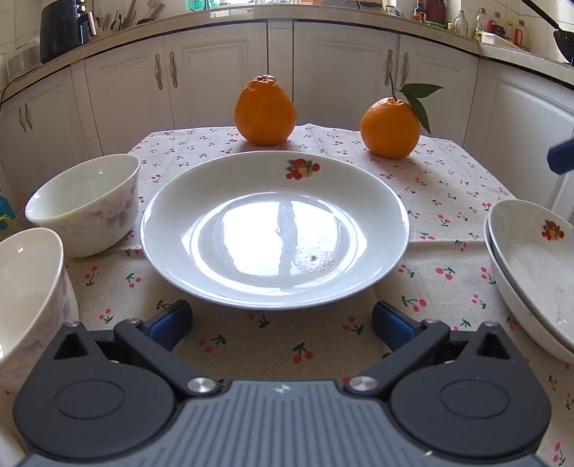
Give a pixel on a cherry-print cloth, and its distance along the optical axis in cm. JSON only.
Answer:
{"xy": [448, 197], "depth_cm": 27.1}

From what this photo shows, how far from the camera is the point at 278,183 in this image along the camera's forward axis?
25.3cm

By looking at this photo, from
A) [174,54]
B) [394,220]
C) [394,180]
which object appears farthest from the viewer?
[174,54]

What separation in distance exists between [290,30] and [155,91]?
54.4 centimetres

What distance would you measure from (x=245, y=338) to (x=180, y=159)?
0.260 m

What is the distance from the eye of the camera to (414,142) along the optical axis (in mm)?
317

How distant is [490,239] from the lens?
0.159 meters

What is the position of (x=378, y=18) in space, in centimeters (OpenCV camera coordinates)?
(31.2, -72.5, 68.0)

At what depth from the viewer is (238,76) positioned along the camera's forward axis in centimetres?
85.6

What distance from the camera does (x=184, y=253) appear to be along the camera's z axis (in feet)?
0.573

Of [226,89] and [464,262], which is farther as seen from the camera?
[226,89]

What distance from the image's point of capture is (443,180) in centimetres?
30.5

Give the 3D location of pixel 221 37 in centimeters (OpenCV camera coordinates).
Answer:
(-22.4, -68.0, 75.5)

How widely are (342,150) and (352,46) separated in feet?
2.341

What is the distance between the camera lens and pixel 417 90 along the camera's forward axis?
27.4 centimetres

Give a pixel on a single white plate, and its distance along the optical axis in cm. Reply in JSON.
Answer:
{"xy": [274, 227], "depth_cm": 21.1}

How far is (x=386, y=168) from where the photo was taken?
0.315m

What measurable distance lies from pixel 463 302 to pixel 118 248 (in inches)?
10.25

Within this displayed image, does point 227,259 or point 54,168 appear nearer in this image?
point 227,259
